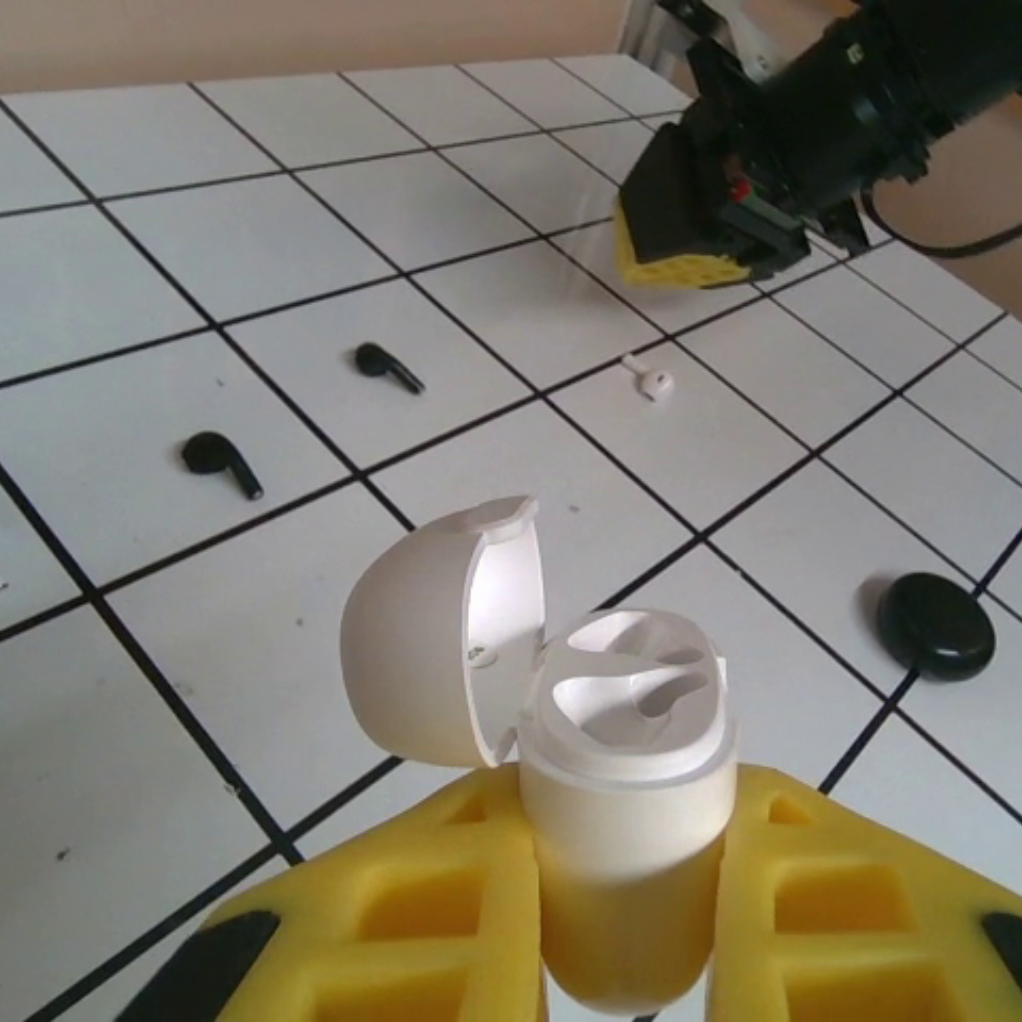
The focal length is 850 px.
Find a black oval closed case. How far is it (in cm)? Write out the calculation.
Location: (937, 624)
Edge pixels: (878, 599), (992, 656)
Apparent size = √((992 - 878)² + (656 - 599)²) = 127 px
Real size ≈ 5.0 cm
Depth = focal length × real size / apparent size = 850 × 5.0 / 127 = 33.5 cm
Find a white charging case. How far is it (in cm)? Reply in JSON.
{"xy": [624, 820], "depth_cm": 7.3}
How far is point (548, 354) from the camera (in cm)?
41.0
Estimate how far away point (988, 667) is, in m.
0.357
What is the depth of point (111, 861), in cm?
21.3
